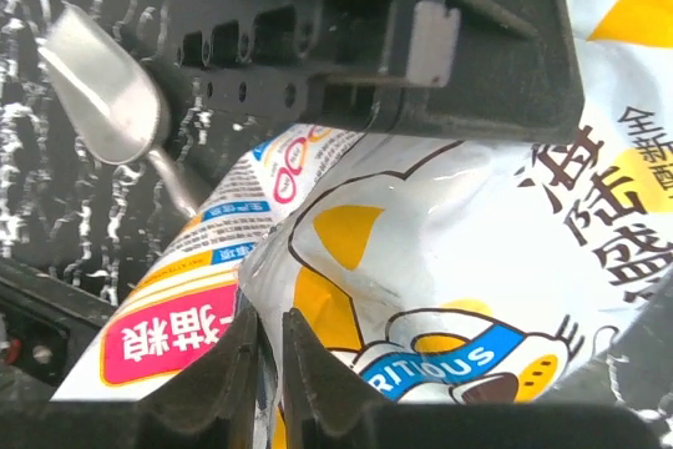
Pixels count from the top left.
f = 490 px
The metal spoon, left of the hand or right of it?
left
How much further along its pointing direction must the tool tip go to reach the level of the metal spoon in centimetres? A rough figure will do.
around 28 centimeters
